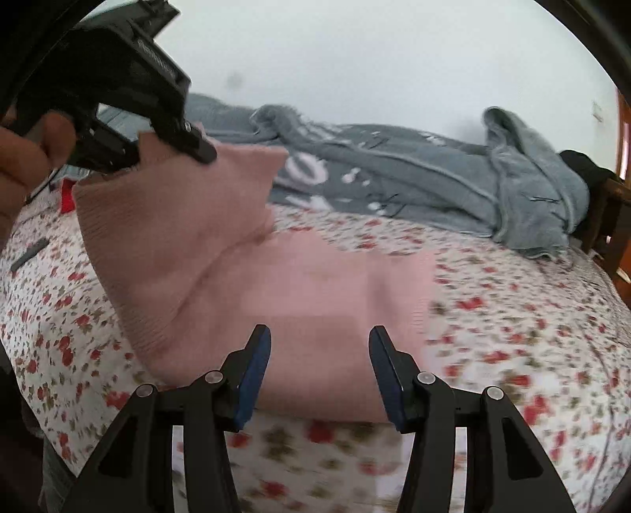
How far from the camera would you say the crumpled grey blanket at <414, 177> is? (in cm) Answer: 45.9 centimeters
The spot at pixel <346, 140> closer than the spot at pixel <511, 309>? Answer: no
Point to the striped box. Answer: no striped box in view
